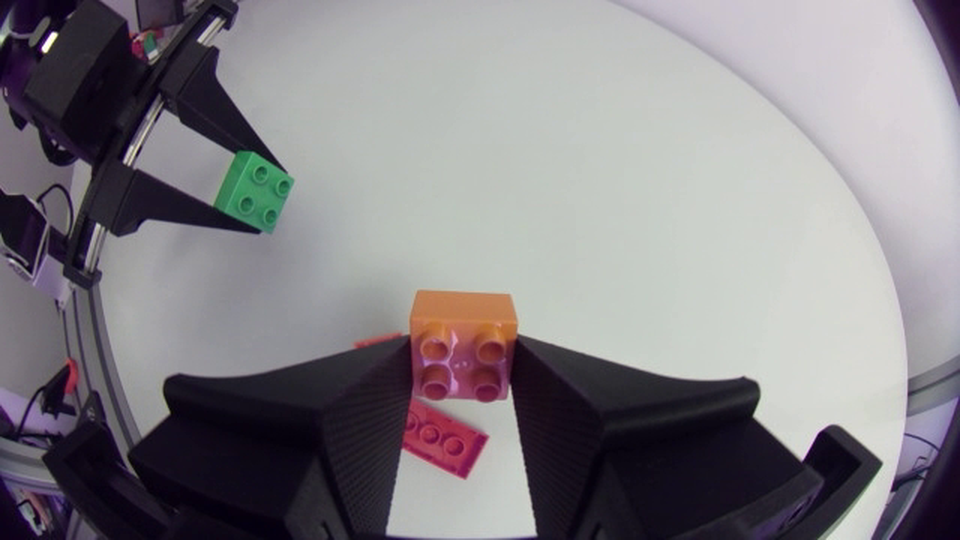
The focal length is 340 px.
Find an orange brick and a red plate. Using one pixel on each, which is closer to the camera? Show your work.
Orange brick: pixel (464, 344), depth ≈ 9.9 cm
Red plate: pixel (440, 440), depth ≈ 18.1 cm
Comparison: 9.9 < 18.1
Closer to the camera: orange brick
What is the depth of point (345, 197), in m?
0.265
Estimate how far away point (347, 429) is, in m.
0.049
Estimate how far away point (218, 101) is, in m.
0.117
